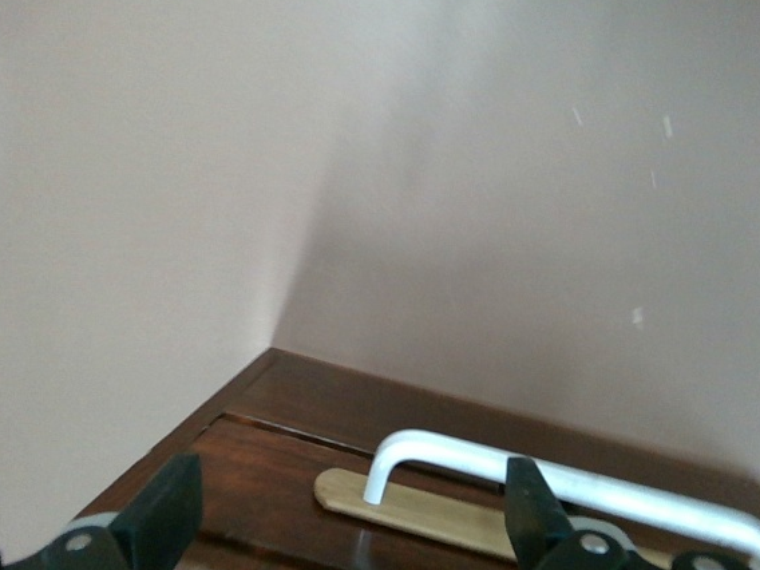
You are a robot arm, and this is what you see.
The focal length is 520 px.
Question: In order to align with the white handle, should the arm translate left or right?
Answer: Right, that's it.

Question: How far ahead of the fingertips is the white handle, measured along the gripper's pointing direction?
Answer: Around 3.1 centimeters to go.

